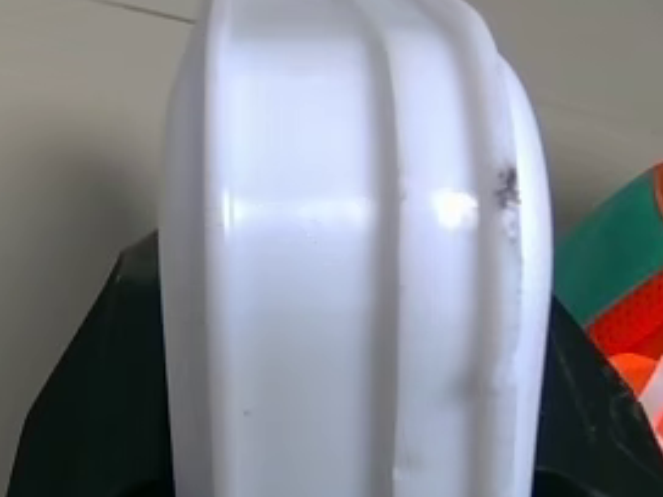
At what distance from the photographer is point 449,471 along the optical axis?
0.232ft

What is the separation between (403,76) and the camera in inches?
2.72

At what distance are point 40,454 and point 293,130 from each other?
0.034 meters

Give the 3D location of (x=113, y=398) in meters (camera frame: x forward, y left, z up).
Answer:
(0.083, 0.019, -0.013)

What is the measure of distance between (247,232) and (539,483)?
0.033m

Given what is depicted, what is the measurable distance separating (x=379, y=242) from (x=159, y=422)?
0.087 ft

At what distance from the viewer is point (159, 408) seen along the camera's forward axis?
8.1 centimetres

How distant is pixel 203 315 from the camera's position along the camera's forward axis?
0.221 feet

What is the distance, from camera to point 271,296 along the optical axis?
0.067 metres

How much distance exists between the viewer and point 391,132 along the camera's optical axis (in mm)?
67

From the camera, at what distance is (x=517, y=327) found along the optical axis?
6.9 cm

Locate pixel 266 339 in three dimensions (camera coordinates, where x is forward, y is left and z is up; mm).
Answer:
(67, 5, -6)

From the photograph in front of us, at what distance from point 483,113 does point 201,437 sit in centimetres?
3.1

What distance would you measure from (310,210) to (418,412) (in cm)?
1.6

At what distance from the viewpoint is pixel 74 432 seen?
7.9 centimetres

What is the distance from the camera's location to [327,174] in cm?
6.7

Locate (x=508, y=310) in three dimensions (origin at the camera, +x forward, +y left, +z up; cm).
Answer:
(6.8, -1.2, -0.4)
